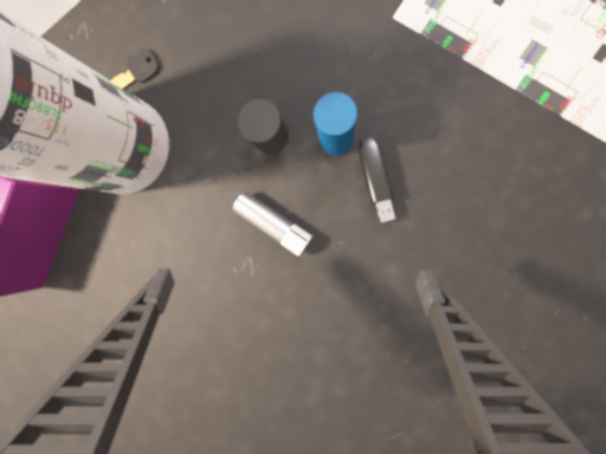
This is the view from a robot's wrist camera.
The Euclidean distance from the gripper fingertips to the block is 7 inches.
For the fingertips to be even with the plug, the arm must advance 3 inches.
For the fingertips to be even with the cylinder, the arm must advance 2 inches.
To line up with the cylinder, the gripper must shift right.
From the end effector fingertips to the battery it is 2 inches.
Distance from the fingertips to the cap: 3 inches.
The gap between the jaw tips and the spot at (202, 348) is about 4 inches.
